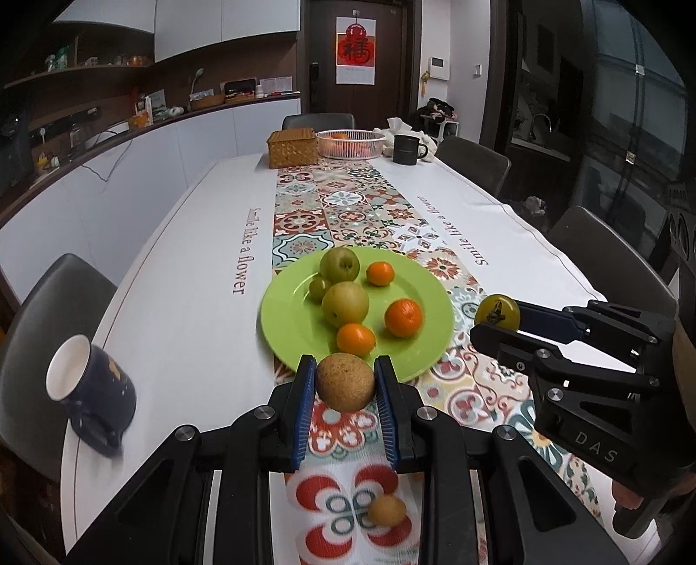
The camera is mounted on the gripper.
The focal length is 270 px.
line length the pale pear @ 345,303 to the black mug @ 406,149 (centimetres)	73
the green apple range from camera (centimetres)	32
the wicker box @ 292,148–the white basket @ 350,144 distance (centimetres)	19
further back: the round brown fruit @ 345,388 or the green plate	green plate
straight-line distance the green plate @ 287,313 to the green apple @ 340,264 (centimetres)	8
